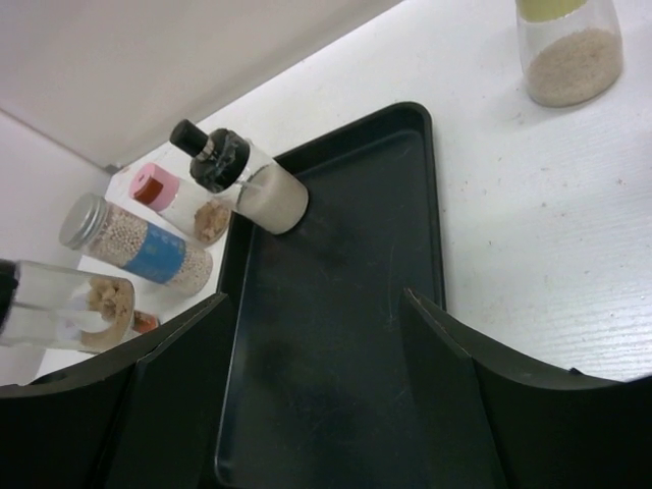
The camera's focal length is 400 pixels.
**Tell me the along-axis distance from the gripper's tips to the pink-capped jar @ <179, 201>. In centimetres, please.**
That'd be 25.2 cm.

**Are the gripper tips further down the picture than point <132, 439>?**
Nope.

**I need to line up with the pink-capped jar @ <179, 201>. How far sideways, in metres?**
That's 0.161 m to the left.

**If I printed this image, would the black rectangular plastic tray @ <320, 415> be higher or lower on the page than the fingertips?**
In the image, the black rectangular plastic tray @ <320, 415> appears lower than the fingertips.

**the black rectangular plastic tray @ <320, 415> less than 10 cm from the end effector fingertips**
nope

